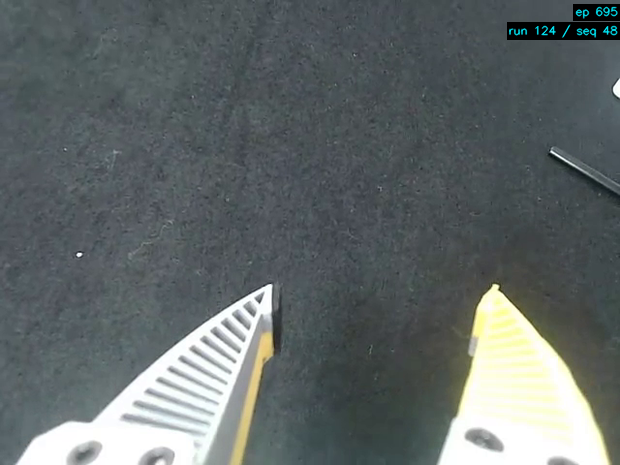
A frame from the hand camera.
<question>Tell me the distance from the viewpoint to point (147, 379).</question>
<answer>roughly 91 millimeters</answer>
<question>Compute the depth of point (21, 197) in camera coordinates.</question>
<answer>roughly 214 millimeters</answer>
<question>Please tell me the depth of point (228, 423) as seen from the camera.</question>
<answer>roughly 87 millimeters</answer>
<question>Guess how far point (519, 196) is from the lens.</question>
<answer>roughly 231 millimeters</answer>
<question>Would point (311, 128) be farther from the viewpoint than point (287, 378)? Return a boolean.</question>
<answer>true</answer>
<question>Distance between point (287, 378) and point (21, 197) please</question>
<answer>roughly 156 millimeters</answer>
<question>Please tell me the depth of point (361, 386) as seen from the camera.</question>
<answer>roughly 187 millimeters</answer>
